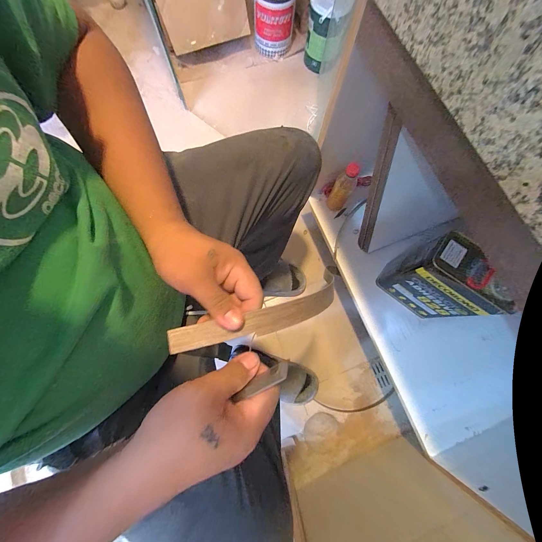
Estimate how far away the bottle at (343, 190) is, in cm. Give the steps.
Endpoints: (357, 163), (330, 210)
Real span: about 14.2 cm
Apparent span = sqrt((357 - 330)^2 + (210 - 163)^2) = 54 px
Focal length: about 250 px
Depth = focal length * real span / apparent span = 250 * 14.2 / 54 = 65.7 cm
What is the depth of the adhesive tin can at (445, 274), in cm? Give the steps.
Endpoints: (376, 283), (498, 284)
Real span: about 28.6 cm
Apparent span = sqrt((498 - 376)^2 + (284 - 283)^2) = 122 px
Depth = focal length * real span / apparent span = 250 * 28.6 / 122 = 58.6 cm
